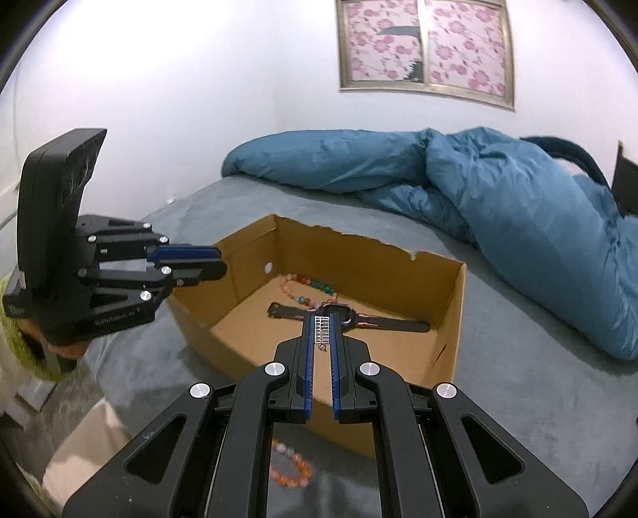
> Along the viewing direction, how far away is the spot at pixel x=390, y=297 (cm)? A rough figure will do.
Around 32 cm.
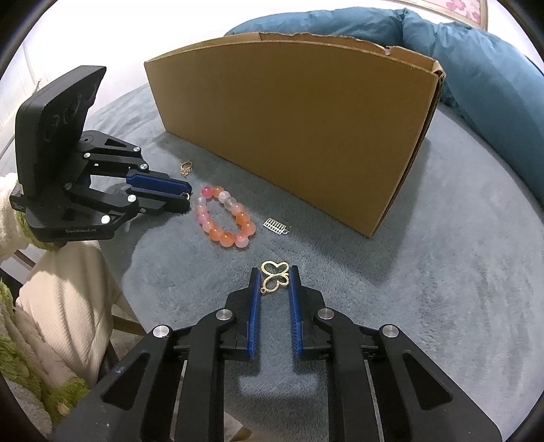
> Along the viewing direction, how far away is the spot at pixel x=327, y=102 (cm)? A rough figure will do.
Around 8 cm.
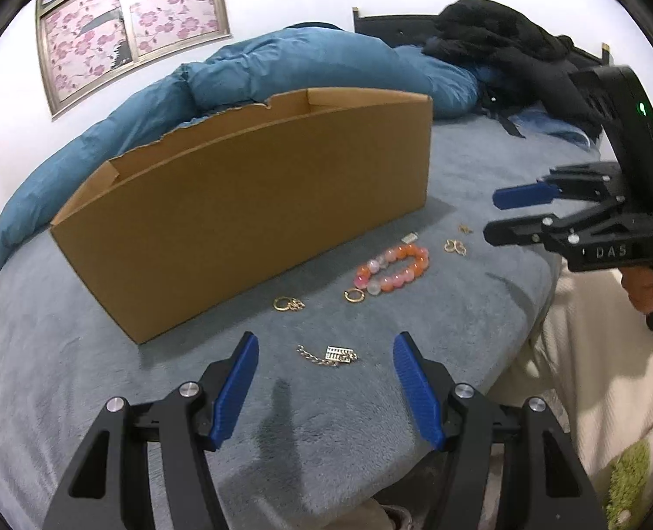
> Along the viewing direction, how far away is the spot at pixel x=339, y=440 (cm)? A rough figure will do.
Around 11 cm.
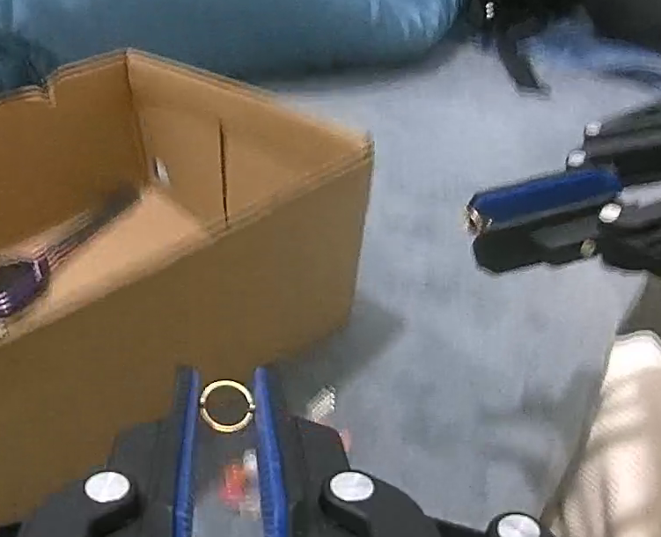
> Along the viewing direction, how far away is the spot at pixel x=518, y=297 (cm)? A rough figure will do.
Around 33 cm.
